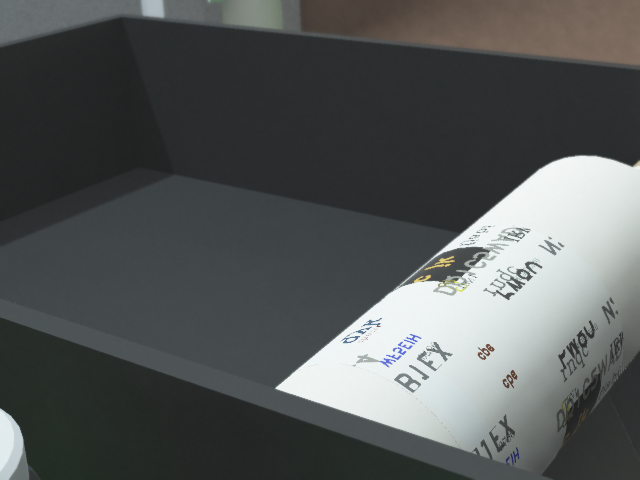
Operator: Please report the distance between the lens and point x=256, y=417. [millimeters] Use a full sentence.
Robot: The distance from the camera to point x=256, y=417 is 305 millimetres.
Operator: please estimate depth for point x=634, y=12
[millimeters] Use a full sentence.
Robot: In this image, the depth of point x=634, y=12 is roughly 3778 millimetres.
Operator: What distance is there between point x=131, y=437 and point x=256, y=417? [millimeters] Use a full sentence.
Robot: The direct distance between point x=131, y=437 and point x=256, y=417 works out to 55 millimetres.
Operator: Less than 3000 millimetres between the lens and point x=430, y=34? Return a boolean.
Robot: false
